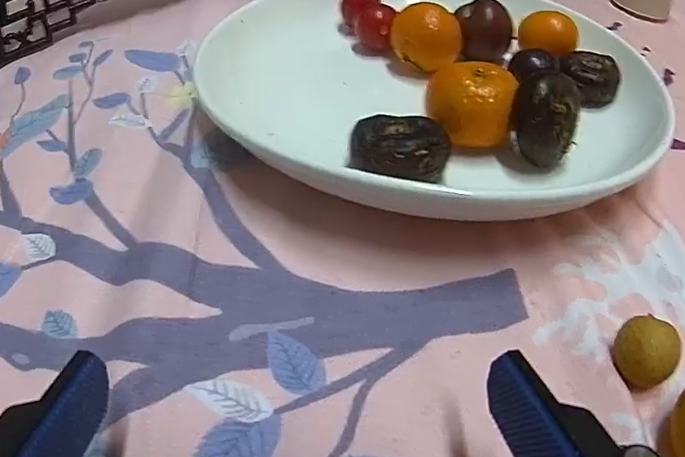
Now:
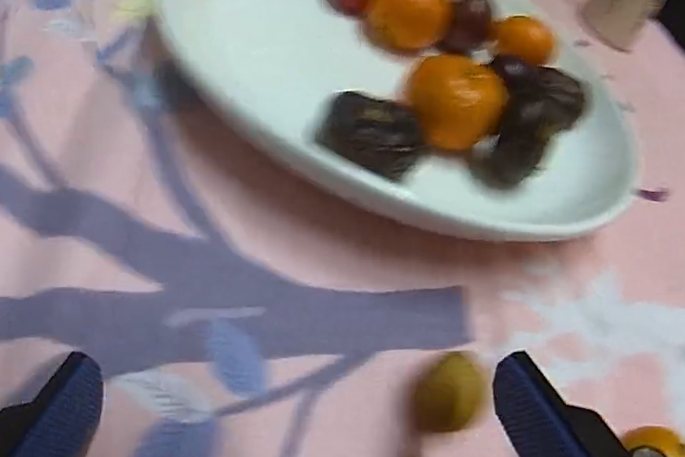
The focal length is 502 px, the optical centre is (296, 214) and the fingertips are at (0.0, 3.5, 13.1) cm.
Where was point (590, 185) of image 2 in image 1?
[625, 148]
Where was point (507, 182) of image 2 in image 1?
[538, 163]
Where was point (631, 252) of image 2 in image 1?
out of view
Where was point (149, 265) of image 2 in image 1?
[211, 294]
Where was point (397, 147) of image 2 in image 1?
[416, 150]
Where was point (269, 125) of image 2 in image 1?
[301, 159]
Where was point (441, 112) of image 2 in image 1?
[461, 113]
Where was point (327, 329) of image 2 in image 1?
[378, 326]
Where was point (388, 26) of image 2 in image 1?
[409, 53]
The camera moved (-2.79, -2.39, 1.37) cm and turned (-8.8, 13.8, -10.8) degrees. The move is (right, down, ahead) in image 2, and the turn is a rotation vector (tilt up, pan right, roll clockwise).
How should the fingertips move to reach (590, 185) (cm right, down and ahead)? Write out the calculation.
Match in image 1: (625, 148)
Lens distortion: too large to triangulate
Depth by eye: about 21.0 cm
Right of the camera: about 14.1 cm
Down from the camera: about -1.4 cm
From the fingertips = (right, down, depth) - fingertips = (14.1, -1.4, 21.0) - (0.0, 3.5, 13.1) = (14.1, -4.9, 7.9) cm
Between the fingers? no
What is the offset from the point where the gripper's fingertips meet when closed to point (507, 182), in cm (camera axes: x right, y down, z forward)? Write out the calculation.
Match in image 1: (538, 163)
Lens distortion: too large to triangulate
Depth by eye: about 19.9 cm
Right of the camera: about 8.9 cm
Down from the camera: about -1.4 cm
From the fingertips = (right, down, depth) - fingertips = (8.9, -1.4, 19.9) - (0.0, 3.5, 13.1) = (8.9, -4.9, 6.8) cm
Between the fingers? no
